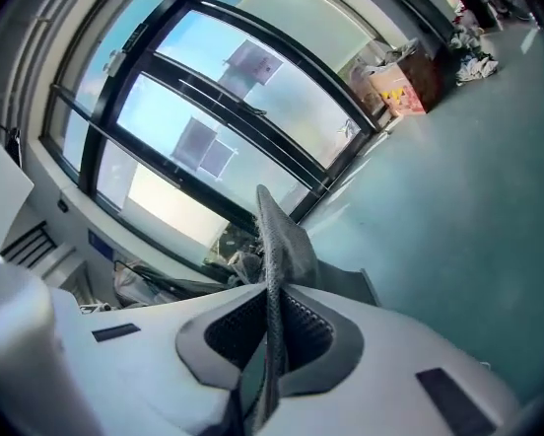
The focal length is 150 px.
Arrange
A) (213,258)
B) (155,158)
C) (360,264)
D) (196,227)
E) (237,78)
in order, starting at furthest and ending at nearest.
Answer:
(213,258), (196,227), (155,158), (237,78), (360,264)

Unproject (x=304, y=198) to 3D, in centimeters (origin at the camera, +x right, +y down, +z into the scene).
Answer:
(33.8, -20.1, 153.7)

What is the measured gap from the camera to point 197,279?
1.653 meters

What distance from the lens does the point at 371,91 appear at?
1.033 m

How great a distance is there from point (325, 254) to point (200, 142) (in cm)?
144.6

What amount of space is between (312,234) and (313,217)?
8.24 inches

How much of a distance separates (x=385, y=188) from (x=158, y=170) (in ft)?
6.582

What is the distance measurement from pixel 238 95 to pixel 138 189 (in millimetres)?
1467

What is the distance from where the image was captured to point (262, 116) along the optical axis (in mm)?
1104

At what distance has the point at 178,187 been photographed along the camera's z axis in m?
1.327

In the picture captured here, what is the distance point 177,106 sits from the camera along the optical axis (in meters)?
1.018

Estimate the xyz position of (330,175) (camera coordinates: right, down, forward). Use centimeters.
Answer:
(59.9, -43.4, 141.8)

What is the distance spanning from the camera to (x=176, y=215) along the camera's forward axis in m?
1.520

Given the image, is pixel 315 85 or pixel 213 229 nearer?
pixel 315 85

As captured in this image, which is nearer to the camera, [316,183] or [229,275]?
[316,183]

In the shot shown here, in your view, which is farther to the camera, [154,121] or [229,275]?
[229,275]

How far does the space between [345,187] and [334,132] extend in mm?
560

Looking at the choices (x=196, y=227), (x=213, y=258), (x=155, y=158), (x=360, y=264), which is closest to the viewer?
(x=360, y=264)

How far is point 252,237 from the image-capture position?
1.798m

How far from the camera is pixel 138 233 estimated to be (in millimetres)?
1503

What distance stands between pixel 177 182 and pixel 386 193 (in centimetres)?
179.7

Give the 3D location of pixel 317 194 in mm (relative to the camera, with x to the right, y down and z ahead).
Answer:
(483, -241, 1514)

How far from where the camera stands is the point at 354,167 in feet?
4.281
